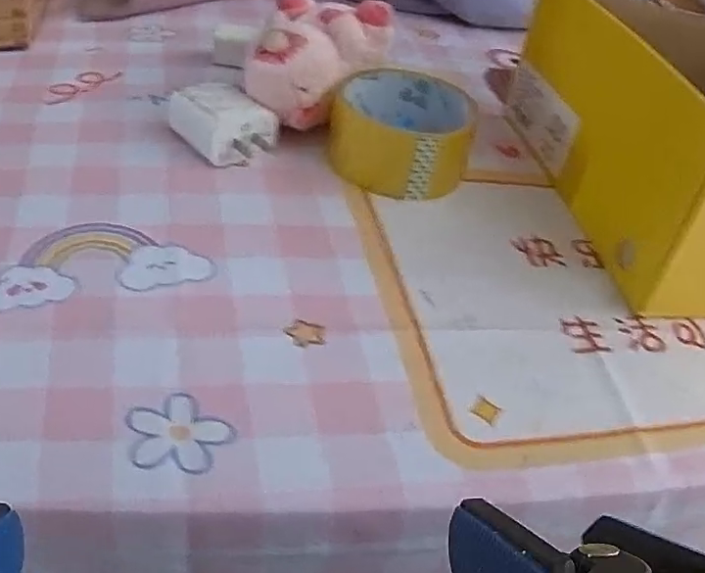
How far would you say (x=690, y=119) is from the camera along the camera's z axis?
1.081 ft

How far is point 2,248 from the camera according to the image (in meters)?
0.322

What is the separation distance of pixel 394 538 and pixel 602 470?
9.6cm

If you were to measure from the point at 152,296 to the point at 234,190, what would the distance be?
0.095 m

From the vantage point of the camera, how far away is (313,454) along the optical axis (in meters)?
0.271

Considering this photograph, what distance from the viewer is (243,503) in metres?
0.249

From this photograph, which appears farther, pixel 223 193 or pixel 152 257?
pixel 223 193

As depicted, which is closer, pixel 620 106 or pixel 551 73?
pixel 620 106

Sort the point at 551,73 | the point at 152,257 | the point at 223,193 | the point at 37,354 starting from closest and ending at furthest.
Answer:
1. the point at 37,354
2. the point at 152,257
3. the point at 223,193
4. the point at 551,73

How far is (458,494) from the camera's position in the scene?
0.272 m

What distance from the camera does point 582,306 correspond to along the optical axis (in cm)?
37.4

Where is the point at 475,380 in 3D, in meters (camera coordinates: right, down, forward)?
(0.054, 0.040, 0.318)

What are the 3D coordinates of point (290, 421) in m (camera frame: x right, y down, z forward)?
(-0.024, 0.052, 0.281)

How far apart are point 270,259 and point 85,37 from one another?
0.947ft

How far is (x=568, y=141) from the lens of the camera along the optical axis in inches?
17.52

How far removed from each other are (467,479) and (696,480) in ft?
0.383

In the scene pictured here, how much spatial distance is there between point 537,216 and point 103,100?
0.280m

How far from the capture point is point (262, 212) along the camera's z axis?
0.380 meters

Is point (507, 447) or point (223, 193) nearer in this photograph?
point (507, 447)

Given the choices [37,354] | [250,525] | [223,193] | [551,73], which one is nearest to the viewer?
[250,525]

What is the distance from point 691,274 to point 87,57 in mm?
419

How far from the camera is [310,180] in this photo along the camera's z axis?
1.342 feet

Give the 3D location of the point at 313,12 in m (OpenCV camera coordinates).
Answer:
(-0.020, -0.169, 0.431)
